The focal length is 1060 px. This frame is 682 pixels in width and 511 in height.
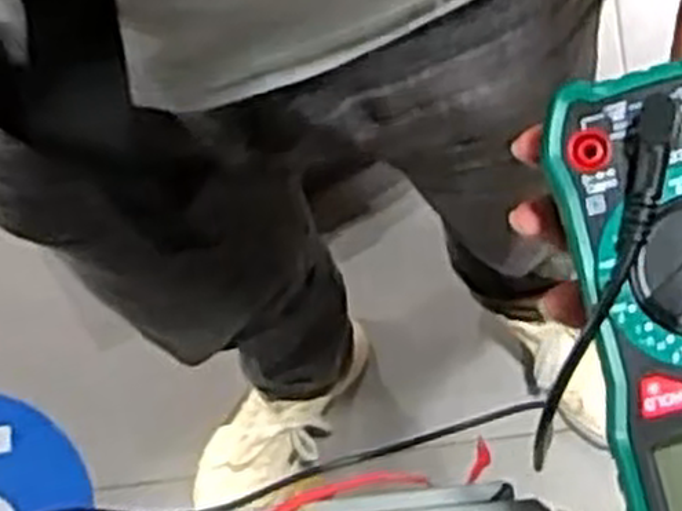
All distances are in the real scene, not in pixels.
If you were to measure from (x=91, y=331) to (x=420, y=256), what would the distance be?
1.234ft

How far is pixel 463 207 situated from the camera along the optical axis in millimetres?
644

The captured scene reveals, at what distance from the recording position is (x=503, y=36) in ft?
1.510

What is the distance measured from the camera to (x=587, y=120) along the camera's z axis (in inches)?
10.35

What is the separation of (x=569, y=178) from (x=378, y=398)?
96.5 centimetres

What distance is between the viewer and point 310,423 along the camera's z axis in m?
1.146

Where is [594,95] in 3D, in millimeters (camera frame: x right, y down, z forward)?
(63, -40, 262)

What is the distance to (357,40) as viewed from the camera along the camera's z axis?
425mm

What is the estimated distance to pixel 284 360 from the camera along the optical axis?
100.9 centimetres

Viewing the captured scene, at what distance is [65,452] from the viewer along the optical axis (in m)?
1.284

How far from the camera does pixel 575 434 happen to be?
1120mm

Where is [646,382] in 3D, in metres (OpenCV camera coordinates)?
(0.072, 0.030, 0.245)

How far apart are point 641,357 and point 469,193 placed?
0.380m

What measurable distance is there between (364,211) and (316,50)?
0.825m

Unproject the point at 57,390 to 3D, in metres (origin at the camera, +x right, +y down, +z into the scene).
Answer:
(-0.303, 0.155, 1.301)

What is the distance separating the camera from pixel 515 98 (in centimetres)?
51.0

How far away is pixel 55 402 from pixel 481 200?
79.4 centimetres
